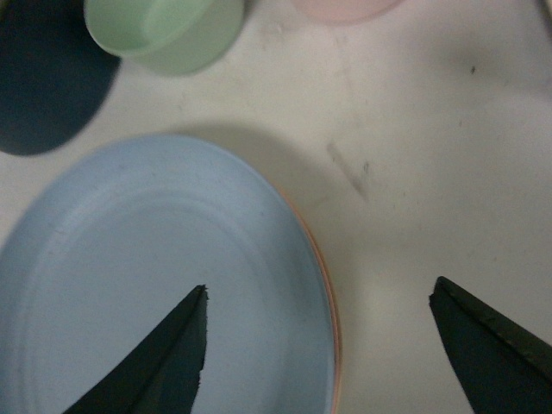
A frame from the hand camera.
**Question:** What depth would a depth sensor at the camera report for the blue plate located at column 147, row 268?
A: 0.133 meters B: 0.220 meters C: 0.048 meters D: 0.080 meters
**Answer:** B

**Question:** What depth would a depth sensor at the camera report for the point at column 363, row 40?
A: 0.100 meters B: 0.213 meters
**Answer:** B

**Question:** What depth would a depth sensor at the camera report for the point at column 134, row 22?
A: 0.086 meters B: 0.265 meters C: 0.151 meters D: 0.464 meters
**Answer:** B

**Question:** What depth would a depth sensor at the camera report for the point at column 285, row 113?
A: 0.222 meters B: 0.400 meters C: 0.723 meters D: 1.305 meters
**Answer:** A

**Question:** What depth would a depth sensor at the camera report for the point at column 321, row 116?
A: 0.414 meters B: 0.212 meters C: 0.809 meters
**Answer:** B

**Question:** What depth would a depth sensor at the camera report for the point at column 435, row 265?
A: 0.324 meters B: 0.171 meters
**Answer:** B

